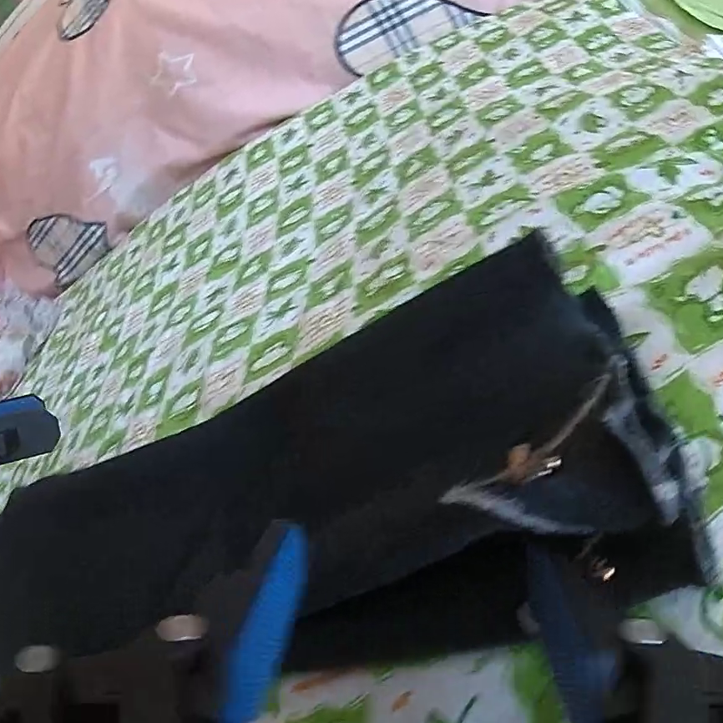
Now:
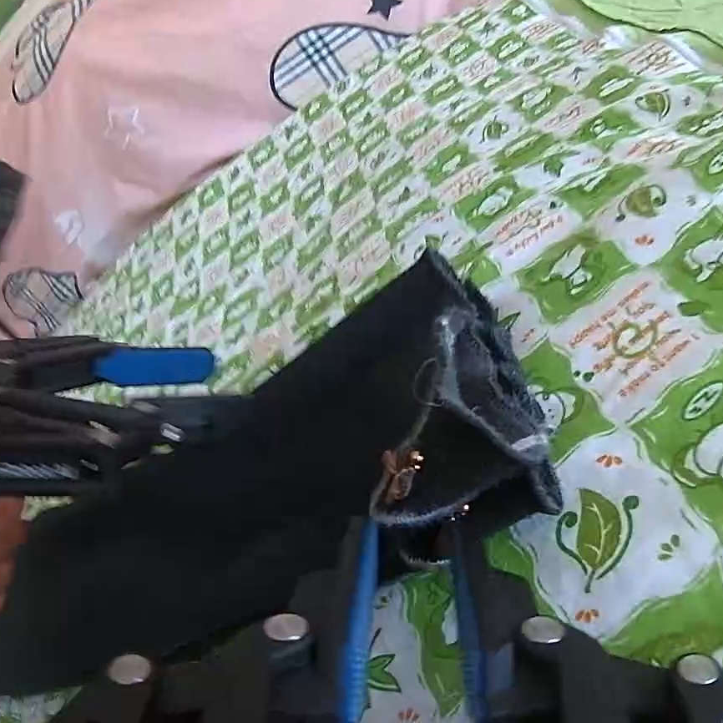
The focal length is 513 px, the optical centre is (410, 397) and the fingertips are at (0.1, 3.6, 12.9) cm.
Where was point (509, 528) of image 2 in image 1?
[644, 594]
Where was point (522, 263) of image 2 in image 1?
[646, 276]
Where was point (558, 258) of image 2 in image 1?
[690, 277]
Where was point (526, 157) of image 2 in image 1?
[631, 157]
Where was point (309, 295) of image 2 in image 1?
[373, 275]
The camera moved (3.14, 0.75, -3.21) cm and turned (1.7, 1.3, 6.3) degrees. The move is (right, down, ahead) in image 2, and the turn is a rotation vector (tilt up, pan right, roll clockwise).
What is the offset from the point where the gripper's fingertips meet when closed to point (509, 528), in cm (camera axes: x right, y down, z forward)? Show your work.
Match in image 1: (644, 594)
Lens distortion: too large to triangulate
Depth ≈ 14.0 cm
Right of the camera ≈ 2.8 cm
Down from the camera ≈ 3.7 cm
Offset = (right, down, depth) - fingertips = (2.8, 3.7, 14.0) - (0.1, 3.6, 12.9) = (2.7, 0.1, 1.1) cm
Between the fingers? maybe
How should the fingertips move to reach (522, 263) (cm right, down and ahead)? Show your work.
Match in image 1: (646, 276)
Lens distortion: too large to triangulate
Depth ≈ 20.8 cm
Right of the camera ≈ 4.7 cm
Down from the camera ≈ -5.7 cm
Offset = (right, down, depth) - fingertips = (4.7, -5.7, 20.8) - (0.1, 3.6, 12.9) = (4.6, -9.3, 7.9) cm
Between the fingers? no
